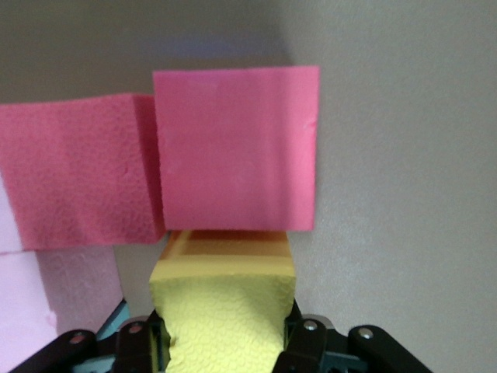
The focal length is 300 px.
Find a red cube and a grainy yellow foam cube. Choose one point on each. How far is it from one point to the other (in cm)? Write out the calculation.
Red cube: pixel (237, 148), depth ≈ 10.9 cm
Grainy yellow foam cube: pixel (226, 311), depth ≈ 11.7 cm
Gap in the image plane ≈ 6.3 cm
Depth gap = 11.7 − 10.9 = 0.8 cm
Distance = √(gap in the image plane² + depth gap²) = √(6.3² + 0.8²) = 6.4 cm
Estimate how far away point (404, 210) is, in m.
0.170
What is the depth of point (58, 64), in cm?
16.6
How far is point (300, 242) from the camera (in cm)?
17.9
